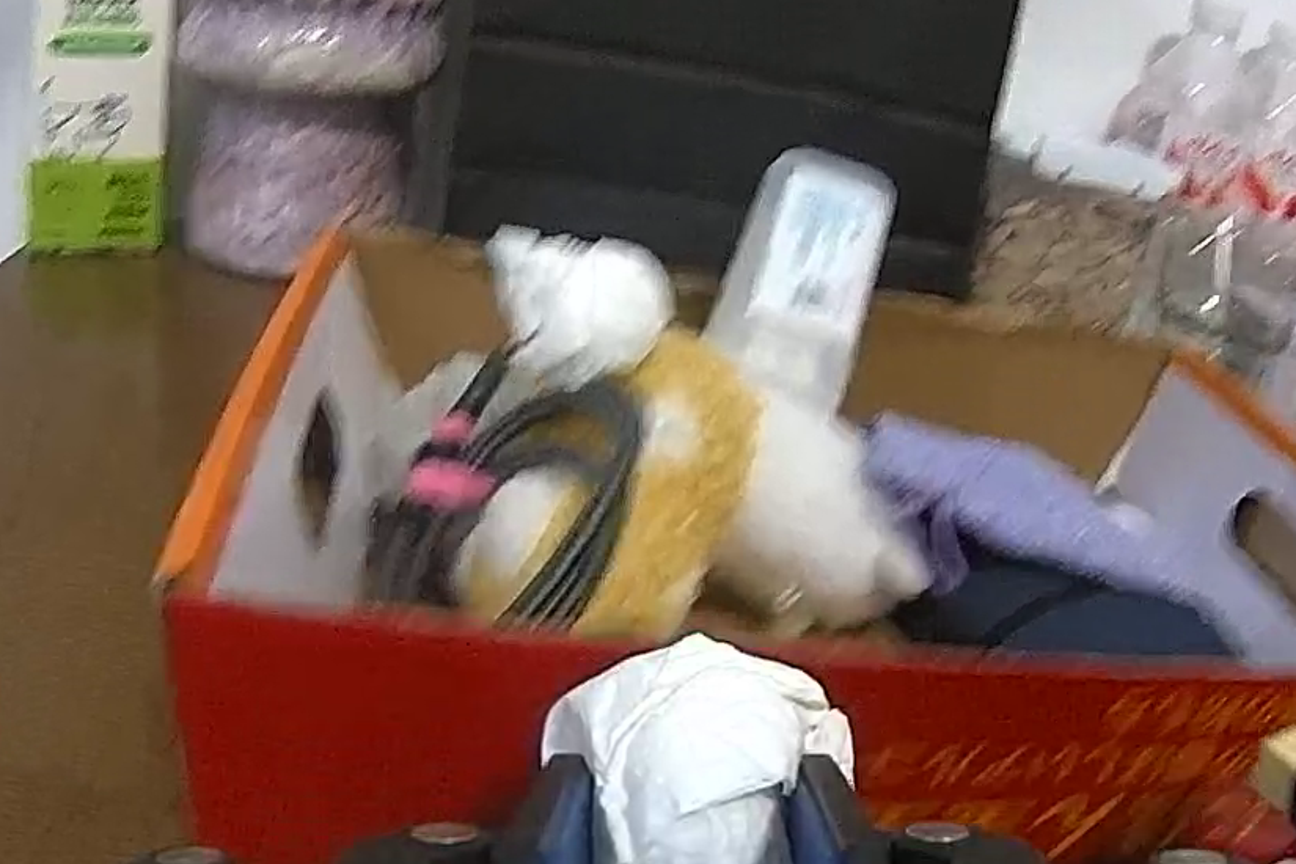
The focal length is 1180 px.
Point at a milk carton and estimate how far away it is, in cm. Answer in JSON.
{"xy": [109, 71], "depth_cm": 49.8}
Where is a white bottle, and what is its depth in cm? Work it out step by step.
Pixel: (808, 275)
Edge pixels: (736, 249), (870, 299)
Size in pixels = √((870 - 736)² + (299 - 249)²) = 143 px
True size ≈ 4.3 cm
Depth = focal length × true size / size in pixels = 1180 × 4.3 / 143 = 35.5 cm
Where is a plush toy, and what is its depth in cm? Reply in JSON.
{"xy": [706, 495], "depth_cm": 29.6}
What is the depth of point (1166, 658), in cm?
29.0
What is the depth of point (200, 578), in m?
0.19
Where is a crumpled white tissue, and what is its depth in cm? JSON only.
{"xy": [698, 794], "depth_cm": 14.0}
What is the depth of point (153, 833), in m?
0.23
